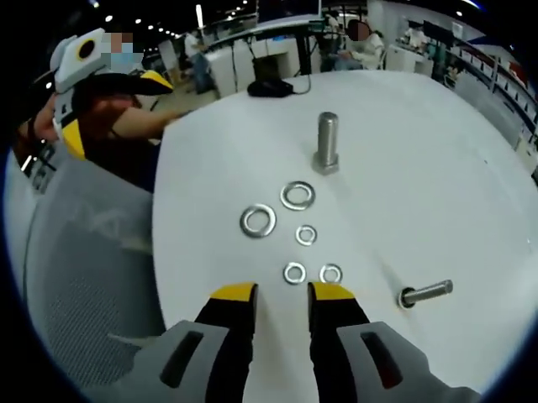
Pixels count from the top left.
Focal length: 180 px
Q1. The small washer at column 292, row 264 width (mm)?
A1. 18 millimeters.

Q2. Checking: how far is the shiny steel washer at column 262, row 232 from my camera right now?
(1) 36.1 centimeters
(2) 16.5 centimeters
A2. 2

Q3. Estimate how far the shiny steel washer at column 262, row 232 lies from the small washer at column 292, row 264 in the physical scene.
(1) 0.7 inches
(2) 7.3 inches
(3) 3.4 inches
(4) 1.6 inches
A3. 4

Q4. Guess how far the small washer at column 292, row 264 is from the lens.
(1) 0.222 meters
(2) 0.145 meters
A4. 2

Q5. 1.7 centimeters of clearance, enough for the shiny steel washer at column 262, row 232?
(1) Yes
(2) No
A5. 2

